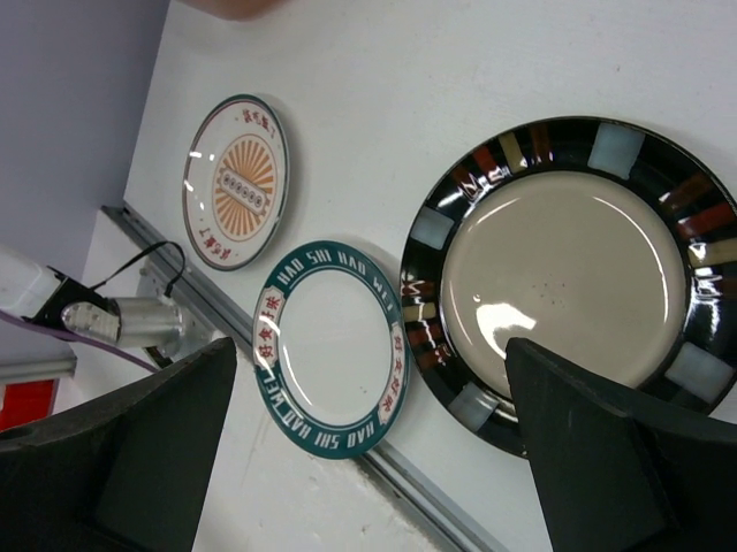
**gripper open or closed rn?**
Open

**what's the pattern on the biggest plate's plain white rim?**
Its rim isn't plain white, it's black with coloured blocks around it.

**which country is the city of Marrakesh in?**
Marrakesh is in Morocco.

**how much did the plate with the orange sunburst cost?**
Can't tell, the photo doesn't show what it cost.

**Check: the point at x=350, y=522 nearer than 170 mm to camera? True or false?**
False.

